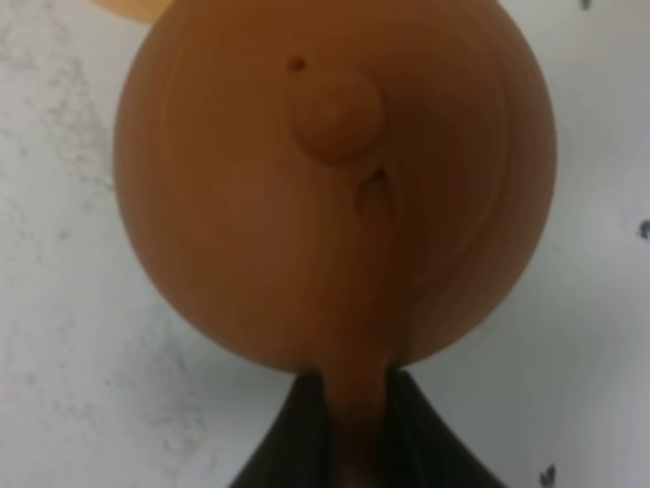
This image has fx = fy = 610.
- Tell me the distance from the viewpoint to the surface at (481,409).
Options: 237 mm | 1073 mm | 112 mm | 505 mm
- 237 mm
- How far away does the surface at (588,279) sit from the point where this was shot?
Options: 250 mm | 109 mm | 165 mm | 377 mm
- 250 mm
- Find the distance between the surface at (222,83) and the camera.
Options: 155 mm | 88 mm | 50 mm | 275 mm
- 155 mm
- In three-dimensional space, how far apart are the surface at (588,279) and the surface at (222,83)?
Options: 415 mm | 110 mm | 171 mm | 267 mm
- 171 mm
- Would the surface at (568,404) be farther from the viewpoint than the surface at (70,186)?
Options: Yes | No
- Yes
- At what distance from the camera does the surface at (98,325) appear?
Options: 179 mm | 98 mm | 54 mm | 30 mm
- 179 mm
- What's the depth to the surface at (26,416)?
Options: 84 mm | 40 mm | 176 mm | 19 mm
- 176 mm
